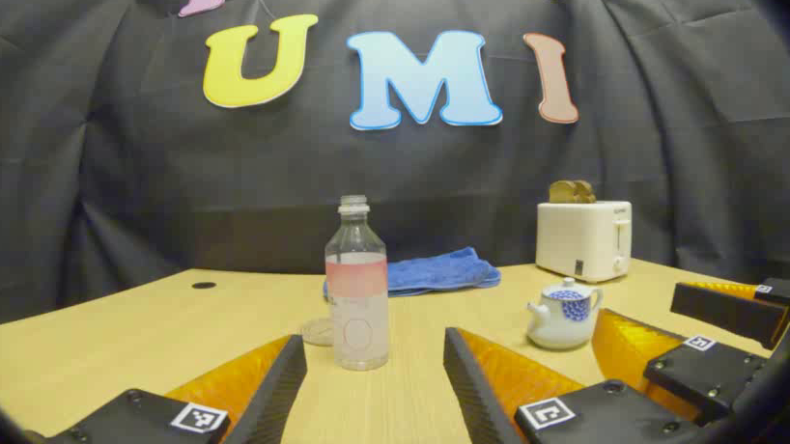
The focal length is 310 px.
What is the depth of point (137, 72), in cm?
73.8
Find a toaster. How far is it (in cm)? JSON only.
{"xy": [581, 229], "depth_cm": 49.5}
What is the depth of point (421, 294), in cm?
57.2
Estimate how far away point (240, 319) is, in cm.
44.8
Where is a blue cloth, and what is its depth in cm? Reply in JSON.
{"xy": [457, 270], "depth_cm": 61.7}
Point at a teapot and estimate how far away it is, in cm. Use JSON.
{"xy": [564, 314], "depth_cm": 27.0}
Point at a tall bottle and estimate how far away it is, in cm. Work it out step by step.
Pixel: (353, 248)
Edges: (327, 284), (386, 280)
Size in pixels = √((386 - 327)² + (284 - 280)²) = 59 px
Real size ≈ 6.0 cm
Depth = focal length · real size / size in pixels = 310 · 6.0 / 59 = 31.5 cm
